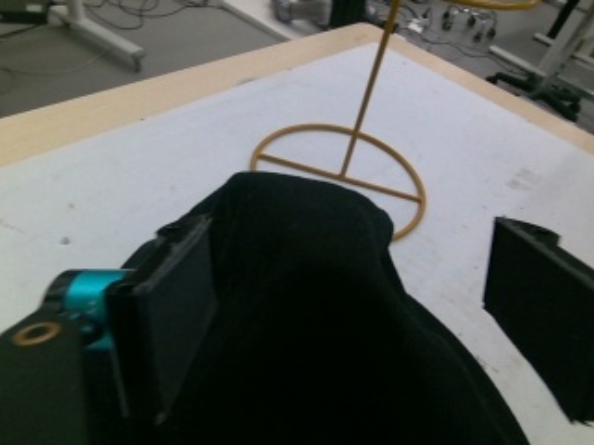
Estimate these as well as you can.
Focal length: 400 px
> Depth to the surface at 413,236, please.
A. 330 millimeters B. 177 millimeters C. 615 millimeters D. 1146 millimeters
A
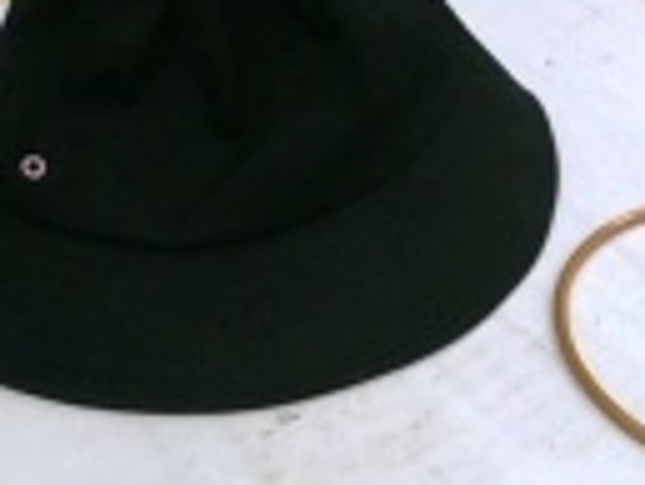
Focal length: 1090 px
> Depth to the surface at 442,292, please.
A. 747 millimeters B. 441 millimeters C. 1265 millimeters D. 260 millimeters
B
